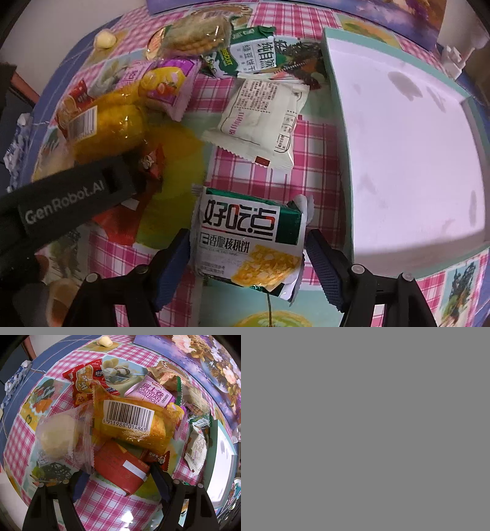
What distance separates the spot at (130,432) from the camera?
87 mm
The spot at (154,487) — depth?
123 mm
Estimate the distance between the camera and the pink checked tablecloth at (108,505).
111 mm
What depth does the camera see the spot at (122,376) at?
152 mm
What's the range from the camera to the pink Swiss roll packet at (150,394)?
113 mm
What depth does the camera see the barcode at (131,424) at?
84 mm
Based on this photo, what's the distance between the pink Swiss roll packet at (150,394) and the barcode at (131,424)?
65 mm
